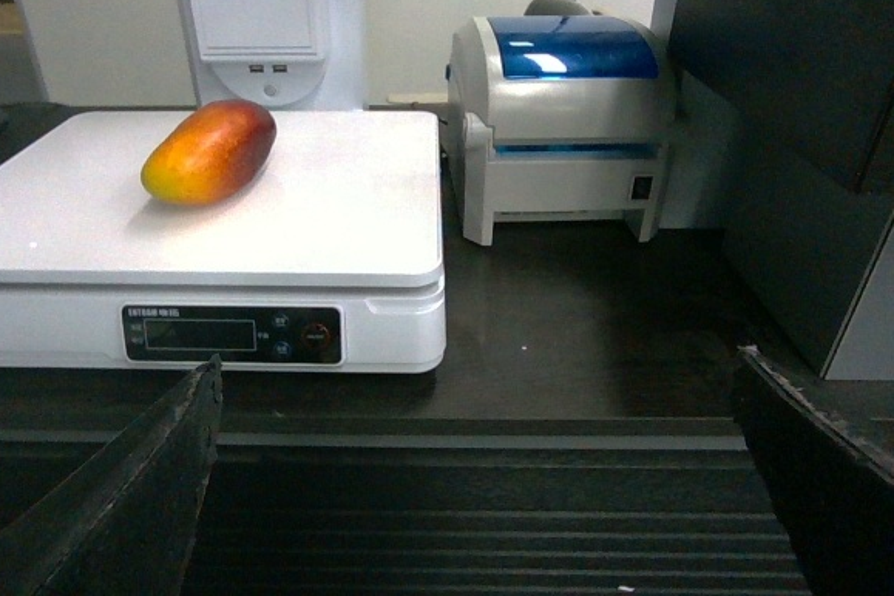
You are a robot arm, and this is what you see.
- the mango L/R: left
- the mango depth estimate: 0.407 m
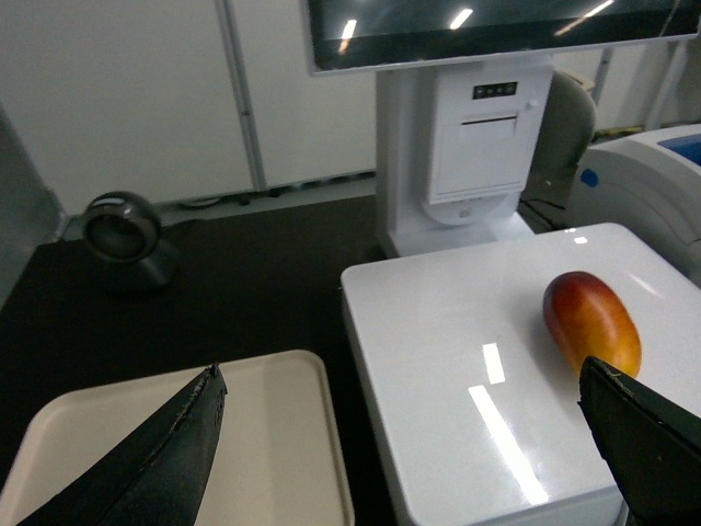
- the mango L/R: right
- the mango depth estimate: 0.352 m
